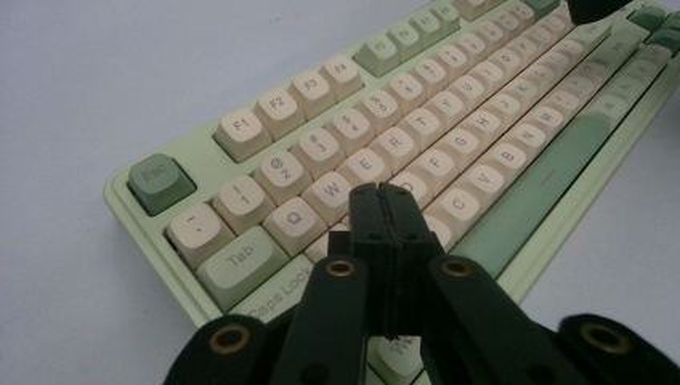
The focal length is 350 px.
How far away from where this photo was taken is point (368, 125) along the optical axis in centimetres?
15.0

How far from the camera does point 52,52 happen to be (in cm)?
21.7

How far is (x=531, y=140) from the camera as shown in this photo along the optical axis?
0.158 m

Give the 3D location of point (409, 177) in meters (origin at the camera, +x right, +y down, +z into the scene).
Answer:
(0.029, -0.006, 0.140)

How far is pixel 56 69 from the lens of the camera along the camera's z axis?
8.20 inches

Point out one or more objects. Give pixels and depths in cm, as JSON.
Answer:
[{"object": "keyboard", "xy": [448, 121], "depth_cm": 16.2}]

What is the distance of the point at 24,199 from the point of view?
0.520 feet

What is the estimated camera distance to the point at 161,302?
137 millimetres

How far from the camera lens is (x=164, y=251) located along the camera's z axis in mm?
120

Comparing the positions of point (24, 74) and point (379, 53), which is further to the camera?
point (24, 74)

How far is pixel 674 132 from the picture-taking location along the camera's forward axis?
0.209 metres

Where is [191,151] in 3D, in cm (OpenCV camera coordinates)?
(-6.0, -1.7, 14.2)

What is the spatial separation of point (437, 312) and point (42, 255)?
0.164 m

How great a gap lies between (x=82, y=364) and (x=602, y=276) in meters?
0.213

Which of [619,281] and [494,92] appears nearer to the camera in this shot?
[619,281]

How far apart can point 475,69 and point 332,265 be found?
15.7 centimetres

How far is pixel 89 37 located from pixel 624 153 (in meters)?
0.323

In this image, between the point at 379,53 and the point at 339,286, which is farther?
the point at 379,53
